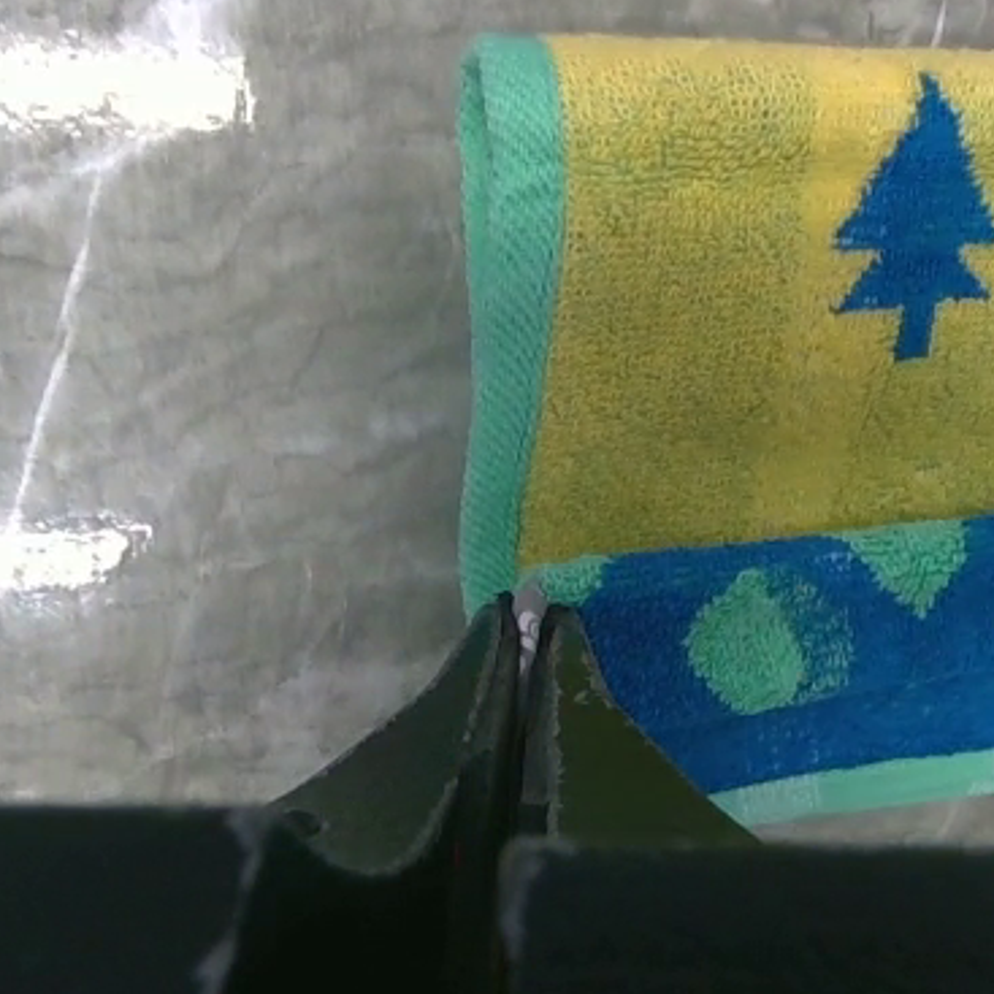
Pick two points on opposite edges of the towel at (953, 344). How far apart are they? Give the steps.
Physical span ~ 12.7 cm
Opposite edges: (953, 52), (953, 792)
Span in the image = 792 - 52 = 740 px
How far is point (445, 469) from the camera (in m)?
0.166
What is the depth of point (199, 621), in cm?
16.2
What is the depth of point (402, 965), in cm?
5.0
